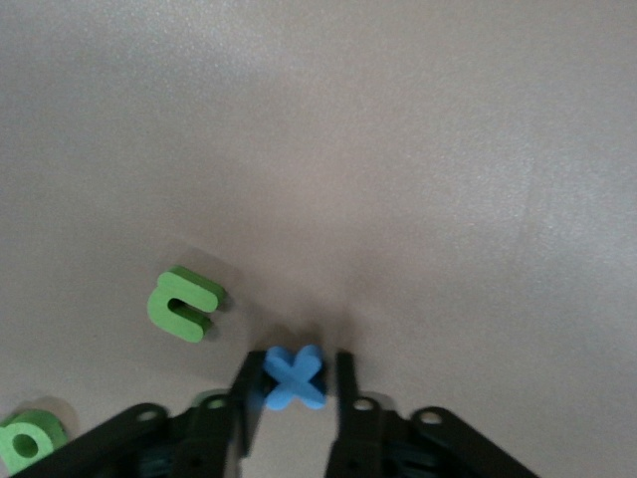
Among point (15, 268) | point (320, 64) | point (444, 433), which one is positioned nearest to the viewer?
point (444, 433)

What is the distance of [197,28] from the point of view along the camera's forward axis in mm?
128

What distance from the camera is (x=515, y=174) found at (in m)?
0.137

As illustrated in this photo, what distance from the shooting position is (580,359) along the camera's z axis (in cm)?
15.3

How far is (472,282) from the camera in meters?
0.146

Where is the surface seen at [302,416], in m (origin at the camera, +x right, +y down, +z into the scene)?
(-0.008, 0.073, 0.162)

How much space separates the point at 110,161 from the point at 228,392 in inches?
3.63

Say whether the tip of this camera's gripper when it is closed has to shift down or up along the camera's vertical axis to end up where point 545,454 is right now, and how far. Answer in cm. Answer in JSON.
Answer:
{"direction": "down", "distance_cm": 2.8}

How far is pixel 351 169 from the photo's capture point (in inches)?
5.42

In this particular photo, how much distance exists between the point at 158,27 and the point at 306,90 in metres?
0.053

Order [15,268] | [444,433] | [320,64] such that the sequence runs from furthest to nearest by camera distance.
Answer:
[15,268], [320,64], [444,433]

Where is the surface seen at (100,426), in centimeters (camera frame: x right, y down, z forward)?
(-6.1, 5.0, 10.5)

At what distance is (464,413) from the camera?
16.0 cm

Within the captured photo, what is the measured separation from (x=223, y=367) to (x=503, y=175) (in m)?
0.131

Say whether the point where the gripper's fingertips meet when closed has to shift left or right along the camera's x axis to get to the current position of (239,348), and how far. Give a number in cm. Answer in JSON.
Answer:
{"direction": "left", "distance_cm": 2.3}

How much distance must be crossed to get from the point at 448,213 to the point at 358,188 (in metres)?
0.034

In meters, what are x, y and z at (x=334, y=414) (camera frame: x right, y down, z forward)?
(0.006, 0.072, 0.161)

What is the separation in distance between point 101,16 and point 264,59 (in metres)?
0.056

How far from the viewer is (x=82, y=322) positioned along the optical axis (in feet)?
0.507

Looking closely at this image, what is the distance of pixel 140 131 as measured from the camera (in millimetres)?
137

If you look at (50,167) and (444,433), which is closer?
(444,433)

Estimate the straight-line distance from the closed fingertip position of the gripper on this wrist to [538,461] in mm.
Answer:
108

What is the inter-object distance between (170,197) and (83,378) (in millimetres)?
88

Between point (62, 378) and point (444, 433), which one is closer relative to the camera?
point (444, 433)

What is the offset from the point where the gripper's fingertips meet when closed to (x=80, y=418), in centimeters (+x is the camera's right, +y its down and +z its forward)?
(-9.4, 1.4, 0.1)

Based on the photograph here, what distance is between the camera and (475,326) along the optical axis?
0.150 meters

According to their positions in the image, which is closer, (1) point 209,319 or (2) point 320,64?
(2) point 320,64
